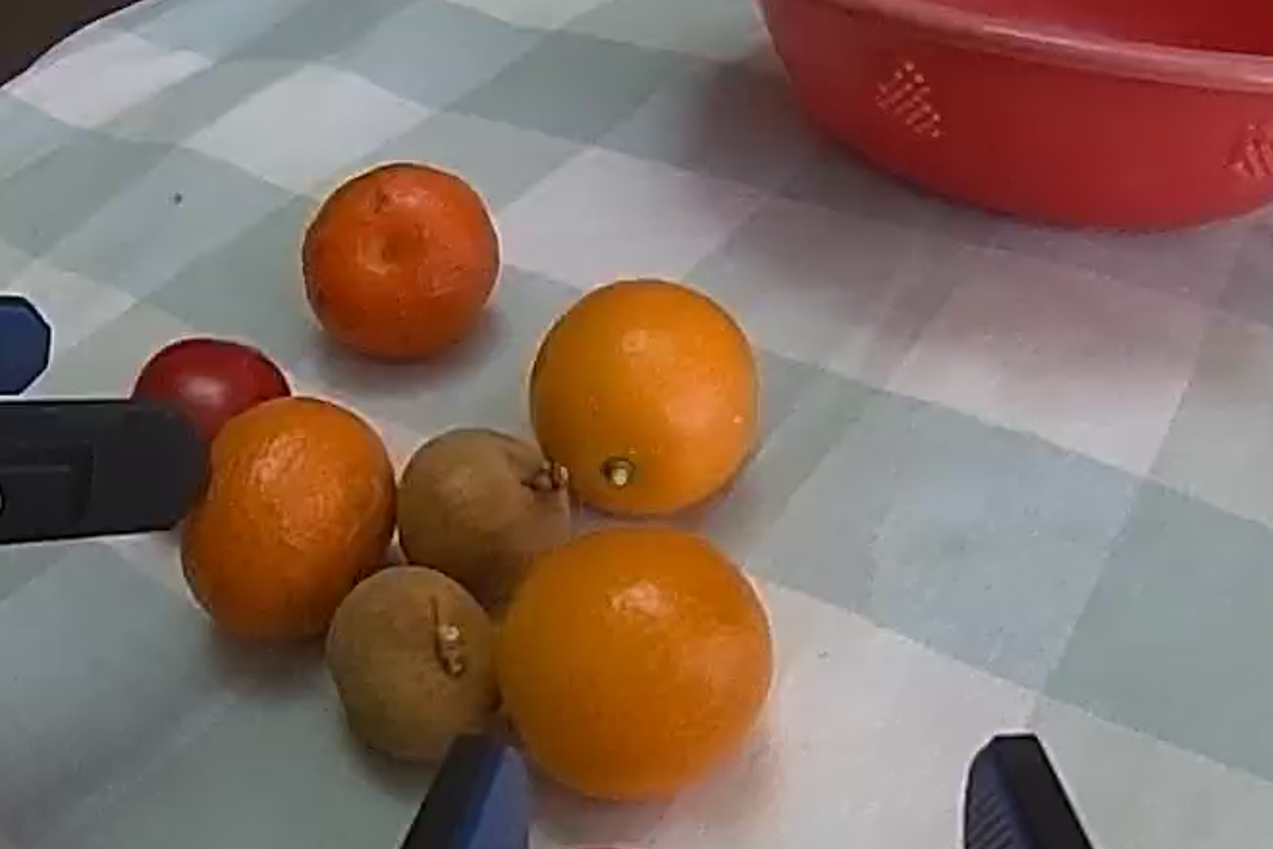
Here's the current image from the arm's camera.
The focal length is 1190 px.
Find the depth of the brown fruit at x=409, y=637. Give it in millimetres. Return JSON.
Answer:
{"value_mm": 156}
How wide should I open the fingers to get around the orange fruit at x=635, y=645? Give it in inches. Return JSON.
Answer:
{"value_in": 1.4}
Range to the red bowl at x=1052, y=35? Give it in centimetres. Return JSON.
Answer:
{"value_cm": 19.9}
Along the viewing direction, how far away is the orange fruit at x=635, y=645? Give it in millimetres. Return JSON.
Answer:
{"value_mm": 147}
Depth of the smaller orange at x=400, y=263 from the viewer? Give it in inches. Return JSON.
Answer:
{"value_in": 8.6}
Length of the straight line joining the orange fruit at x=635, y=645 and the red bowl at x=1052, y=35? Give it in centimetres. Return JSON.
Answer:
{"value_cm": 13.2}
